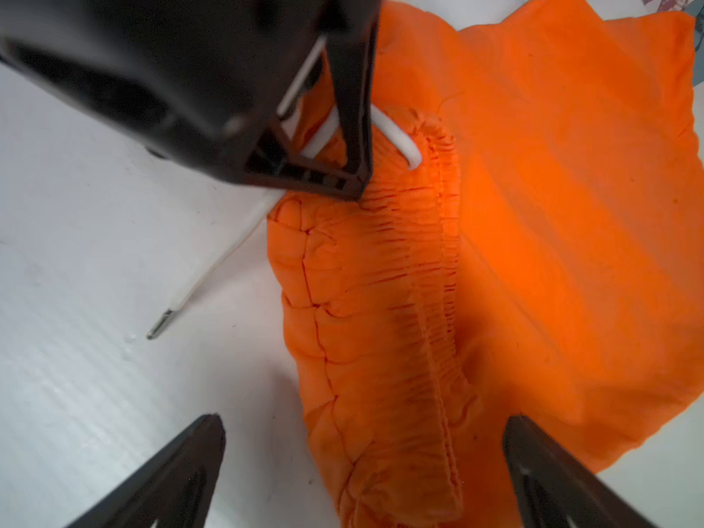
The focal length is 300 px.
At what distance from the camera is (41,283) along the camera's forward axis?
0.368 feet

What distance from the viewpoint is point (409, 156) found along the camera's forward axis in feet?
0.414

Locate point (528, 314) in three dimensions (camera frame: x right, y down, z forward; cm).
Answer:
(11.7, 3.1, 19.3)

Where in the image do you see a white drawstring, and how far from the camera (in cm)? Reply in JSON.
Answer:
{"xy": [189, 288], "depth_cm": 12.9}

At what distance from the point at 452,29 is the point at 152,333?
0.262m

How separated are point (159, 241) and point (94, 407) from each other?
0.062m

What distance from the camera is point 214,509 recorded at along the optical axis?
123mm

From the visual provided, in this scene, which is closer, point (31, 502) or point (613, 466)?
point (31, 502)

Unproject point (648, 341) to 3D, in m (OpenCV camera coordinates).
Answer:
(0.238, 0.058, 0.230)

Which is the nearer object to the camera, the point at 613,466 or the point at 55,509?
the point at 55,509

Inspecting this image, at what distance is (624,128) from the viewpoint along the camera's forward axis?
280 millimetres

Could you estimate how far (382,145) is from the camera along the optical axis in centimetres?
12.4

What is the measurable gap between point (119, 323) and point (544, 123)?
307mm

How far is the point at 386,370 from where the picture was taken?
119 millimetres

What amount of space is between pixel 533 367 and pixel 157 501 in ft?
0.643

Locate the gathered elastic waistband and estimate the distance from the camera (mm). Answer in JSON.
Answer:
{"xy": [418, 284], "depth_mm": 127}

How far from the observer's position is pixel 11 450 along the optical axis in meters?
0.105

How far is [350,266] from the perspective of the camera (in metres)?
0.121
